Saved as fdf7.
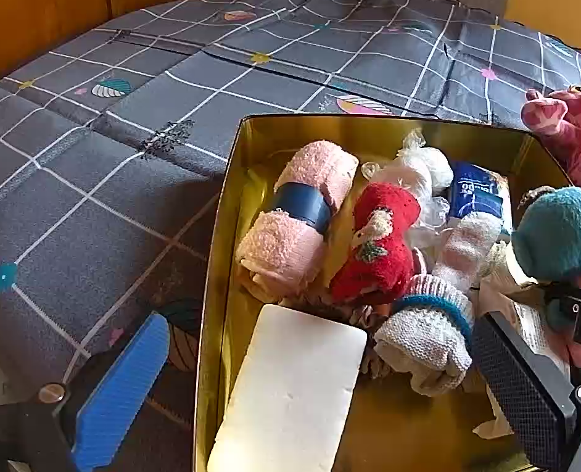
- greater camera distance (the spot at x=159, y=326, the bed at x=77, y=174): bed at x=77, y=174
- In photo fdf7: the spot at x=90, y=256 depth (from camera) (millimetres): 259
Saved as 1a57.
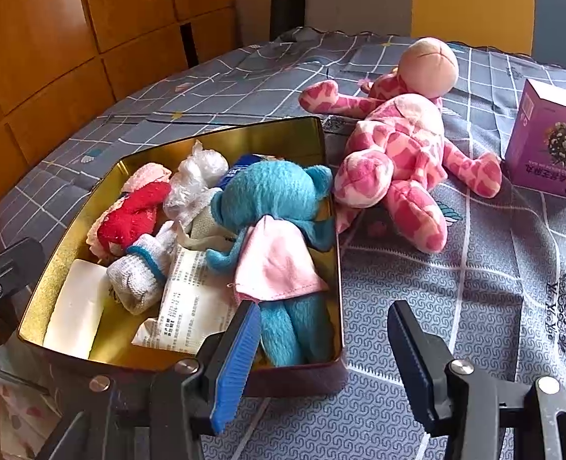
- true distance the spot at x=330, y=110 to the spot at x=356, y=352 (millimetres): 242
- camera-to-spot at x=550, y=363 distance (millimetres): 142
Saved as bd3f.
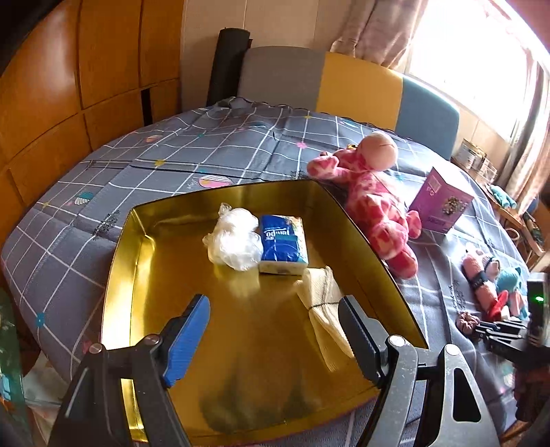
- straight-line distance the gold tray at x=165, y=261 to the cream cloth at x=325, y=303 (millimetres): 200
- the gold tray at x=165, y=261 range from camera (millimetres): 246
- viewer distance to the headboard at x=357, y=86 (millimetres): 691
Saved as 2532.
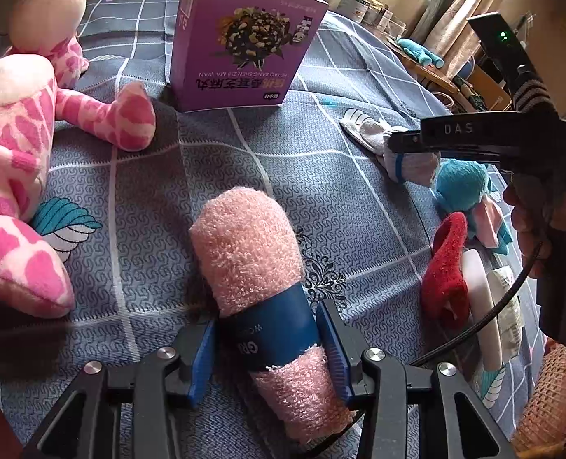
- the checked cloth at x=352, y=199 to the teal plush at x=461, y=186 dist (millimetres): 139
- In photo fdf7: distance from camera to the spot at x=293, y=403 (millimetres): 171
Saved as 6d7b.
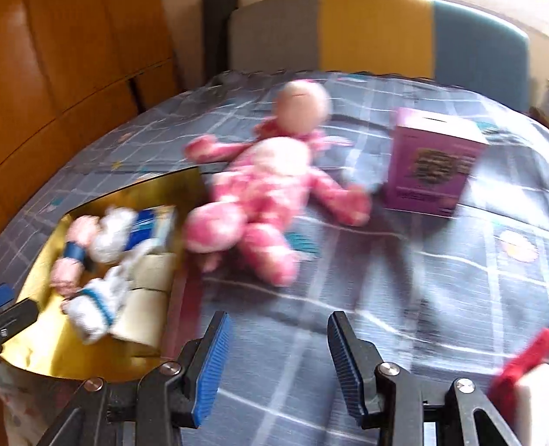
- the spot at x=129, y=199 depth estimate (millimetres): 362
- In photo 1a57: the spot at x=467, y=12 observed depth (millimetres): 602
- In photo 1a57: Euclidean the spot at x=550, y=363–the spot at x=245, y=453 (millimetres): 219
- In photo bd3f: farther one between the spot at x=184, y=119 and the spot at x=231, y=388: spot at x=184, y=119
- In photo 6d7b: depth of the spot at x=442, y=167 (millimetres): 250
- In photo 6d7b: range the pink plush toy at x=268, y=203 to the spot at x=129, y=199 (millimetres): 241
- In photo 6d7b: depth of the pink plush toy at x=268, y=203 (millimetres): 252
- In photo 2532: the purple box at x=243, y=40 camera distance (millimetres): 146
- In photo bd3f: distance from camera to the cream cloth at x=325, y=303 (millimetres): 196
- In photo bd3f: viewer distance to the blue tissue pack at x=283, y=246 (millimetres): 233
